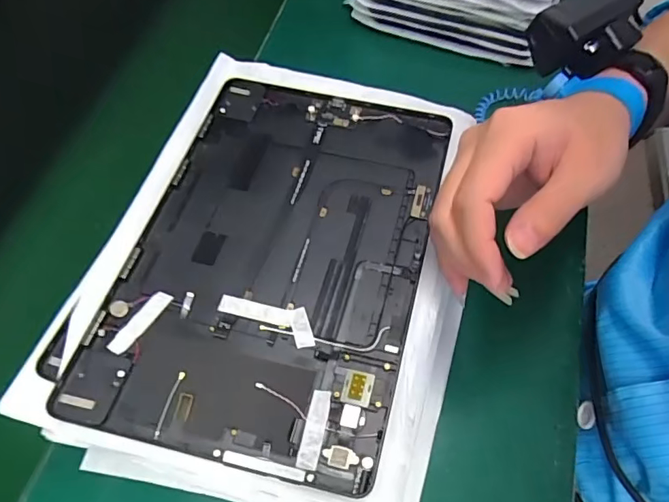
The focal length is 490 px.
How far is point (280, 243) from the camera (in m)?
0.289
